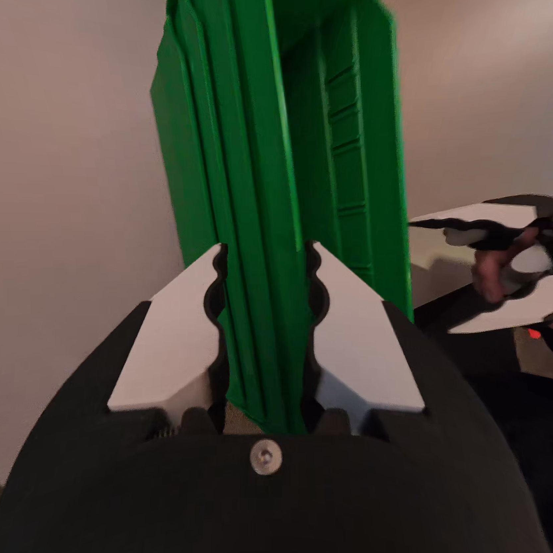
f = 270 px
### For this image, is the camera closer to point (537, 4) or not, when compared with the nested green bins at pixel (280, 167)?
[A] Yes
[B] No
B

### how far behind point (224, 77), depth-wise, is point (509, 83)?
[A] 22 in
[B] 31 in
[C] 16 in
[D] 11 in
D

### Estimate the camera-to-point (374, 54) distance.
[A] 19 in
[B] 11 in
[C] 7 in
C

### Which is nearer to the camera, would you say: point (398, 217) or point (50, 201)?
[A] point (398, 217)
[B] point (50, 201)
A

